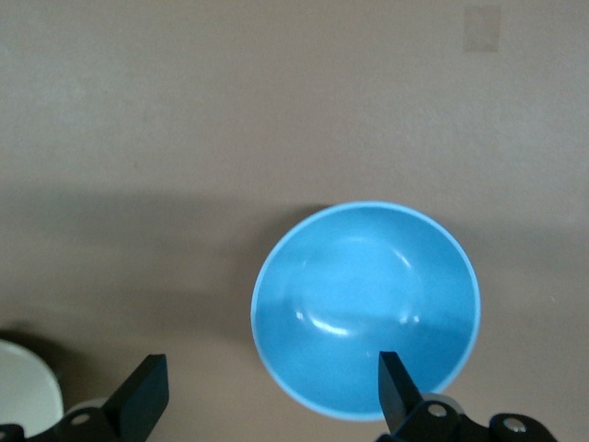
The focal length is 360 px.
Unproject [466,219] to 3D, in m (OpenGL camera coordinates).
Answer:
(0.119, 0.004, -0.250)

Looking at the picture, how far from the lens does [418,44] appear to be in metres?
0.23

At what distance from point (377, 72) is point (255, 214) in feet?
0.41

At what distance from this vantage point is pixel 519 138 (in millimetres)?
240

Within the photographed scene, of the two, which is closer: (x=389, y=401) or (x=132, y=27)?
(x=389, y=401)

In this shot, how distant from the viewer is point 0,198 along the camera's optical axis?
0.25 m

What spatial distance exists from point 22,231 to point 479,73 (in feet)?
1.09

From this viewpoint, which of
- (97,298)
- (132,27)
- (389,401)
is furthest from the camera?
(97,298)

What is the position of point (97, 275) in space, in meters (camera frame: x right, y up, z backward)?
(-0.145, -0.037, -0.257)

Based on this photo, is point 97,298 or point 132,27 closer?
point 132,27

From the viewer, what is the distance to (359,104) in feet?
0.78

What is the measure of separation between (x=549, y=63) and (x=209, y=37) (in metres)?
0.22

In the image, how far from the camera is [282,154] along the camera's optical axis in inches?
9.57

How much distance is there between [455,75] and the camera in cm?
23.3

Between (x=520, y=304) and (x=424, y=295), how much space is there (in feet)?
0.25

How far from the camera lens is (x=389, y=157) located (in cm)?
24.3

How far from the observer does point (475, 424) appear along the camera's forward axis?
0.11 metres

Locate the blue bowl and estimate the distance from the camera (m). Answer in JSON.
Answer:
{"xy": [368, 305], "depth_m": 0.254}
